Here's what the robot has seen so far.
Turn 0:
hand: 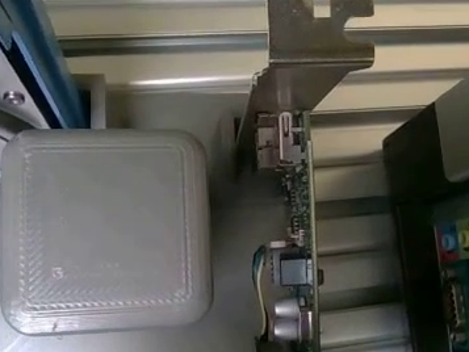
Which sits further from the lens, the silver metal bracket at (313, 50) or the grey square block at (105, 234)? The silver metal bracket
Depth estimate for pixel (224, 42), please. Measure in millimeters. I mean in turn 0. Around 240 mm
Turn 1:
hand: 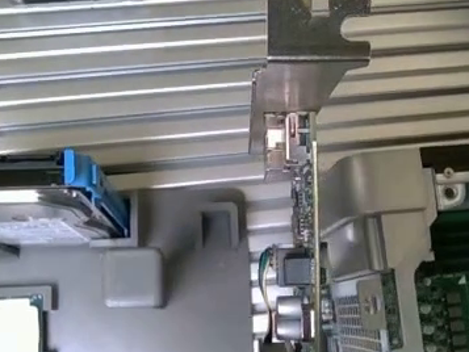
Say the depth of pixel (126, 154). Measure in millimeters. Around 414 mm
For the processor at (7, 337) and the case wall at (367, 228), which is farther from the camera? The processor
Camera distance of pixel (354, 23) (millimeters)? Around 456 mm
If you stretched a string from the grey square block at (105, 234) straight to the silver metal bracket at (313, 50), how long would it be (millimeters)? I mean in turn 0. Around 58 mm
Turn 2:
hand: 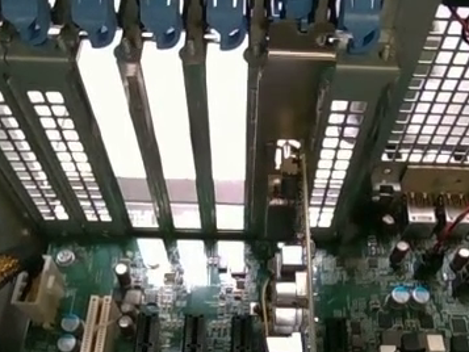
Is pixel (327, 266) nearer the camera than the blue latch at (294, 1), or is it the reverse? The blue latch at (294, 1)
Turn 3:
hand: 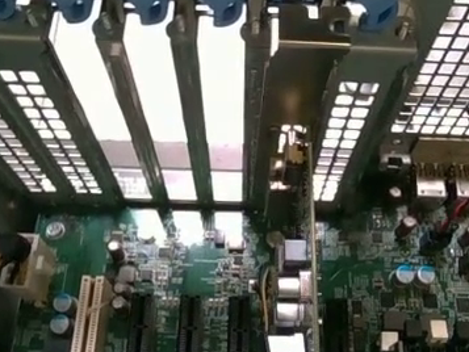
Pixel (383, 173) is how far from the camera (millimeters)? Around 236 mm
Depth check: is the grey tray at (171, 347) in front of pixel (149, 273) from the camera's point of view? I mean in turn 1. No
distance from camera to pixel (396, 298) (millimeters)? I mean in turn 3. Around 221 mm
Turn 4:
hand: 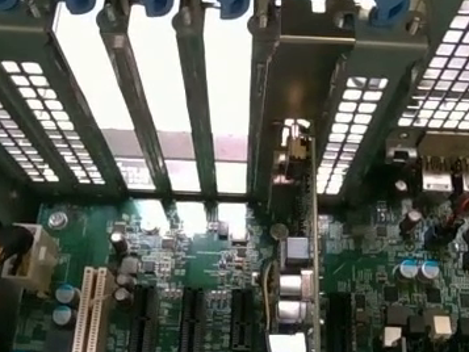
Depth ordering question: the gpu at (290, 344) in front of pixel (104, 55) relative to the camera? Yes
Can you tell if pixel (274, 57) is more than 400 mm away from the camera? No
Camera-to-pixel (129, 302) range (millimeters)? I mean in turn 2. Around 230 mm
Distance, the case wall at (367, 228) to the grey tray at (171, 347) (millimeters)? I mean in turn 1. Around 194 mm
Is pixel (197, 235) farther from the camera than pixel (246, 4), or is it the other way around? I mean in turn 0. Pixel (246, 4)
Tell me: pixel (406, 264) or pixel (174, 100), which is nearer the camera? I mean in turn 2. Pixel (174, 100)
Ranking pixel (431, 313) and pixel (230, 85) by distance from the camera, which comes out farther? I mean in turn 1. Pixel (230, 85)
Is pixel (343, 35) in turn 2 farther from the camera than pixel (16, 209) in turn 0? Yes
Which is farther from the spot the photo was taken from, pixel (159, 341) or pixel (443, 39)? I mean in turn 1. Pixel (443, 39)
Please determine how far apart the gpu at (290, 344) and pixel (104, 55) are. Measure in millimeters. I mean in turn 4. Around 98 mm
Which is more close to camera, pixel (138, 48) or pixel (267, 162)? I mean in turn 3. Pixel (138, 48)
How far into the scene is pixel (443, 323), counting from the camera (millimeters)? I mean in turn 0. Around 202 mm
